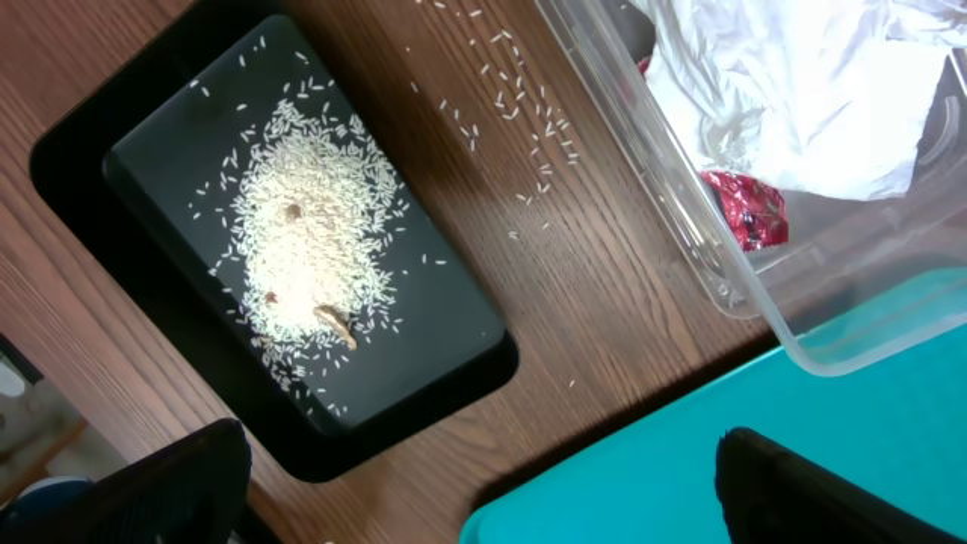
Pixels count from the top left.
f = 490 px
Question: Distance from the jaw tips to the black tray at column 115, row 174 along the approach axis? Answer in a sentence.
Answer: The remaining forward travel before the fingers are even with the black tray at column 115, row 174 is 243 mm.

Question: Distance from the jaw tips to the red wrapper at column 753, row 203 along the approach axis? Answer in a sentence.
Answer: The remaining forward travel before the fingers are even with the red wrapper at column 753, row 203 is 201 mm.

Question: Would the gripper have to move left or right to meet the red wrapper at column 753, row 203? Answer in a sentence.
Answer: To line up with the red wrapper at column 753, row 203, the gripper must shift right.

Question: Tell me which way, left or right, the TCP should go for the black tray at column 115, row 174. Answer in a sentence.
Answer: To reach the black tray at column 115, row 174, the hand has to go left.

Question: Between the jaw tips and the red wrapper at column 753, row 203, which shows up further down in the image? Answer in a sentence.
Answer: In the image, the jaw tips appear further down.

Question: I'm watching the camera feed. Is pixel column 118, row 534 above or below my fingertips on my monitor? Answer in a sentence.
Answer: In the picture, pixel column 118, row 534 is below the fingertips.

